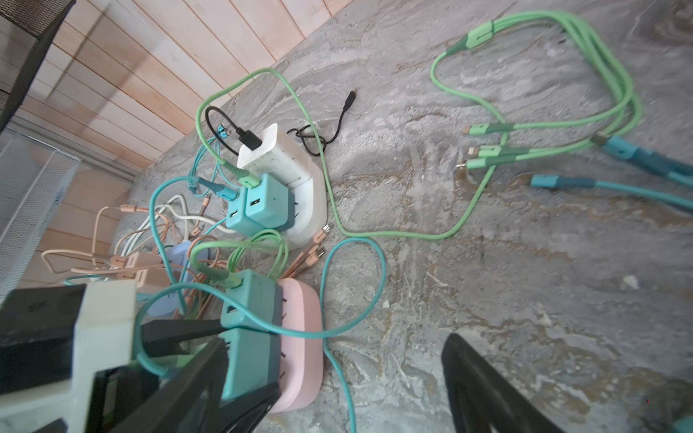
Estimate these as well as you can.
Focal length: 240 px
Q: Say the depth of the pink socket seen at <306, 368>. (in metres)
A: I'd say 0.188 metres.
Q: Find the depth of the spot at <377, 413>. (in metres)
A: The depth is 0.179 metres.
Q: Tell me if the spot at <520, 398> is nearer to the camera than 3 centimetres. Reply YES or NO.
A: NO.
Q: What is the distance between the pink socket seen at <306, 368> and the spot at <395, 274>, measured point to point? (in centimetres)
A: My estimate is 10.0 centimetres.
